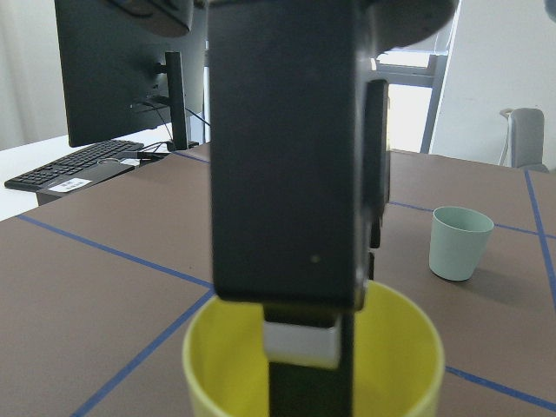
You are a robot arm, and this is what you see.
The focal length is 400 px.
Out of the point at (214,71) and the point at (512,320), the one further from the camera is the point at (512,320).
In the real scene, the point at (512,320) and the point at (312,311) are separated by 49.6 centimeters, point to point.
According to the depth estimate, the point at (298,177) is 7.8 centimeters from the camera.
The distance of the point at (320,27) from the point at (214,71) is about 2.3 centimeters.
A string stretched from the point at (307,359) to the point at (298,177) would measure 4.2 centimeters.
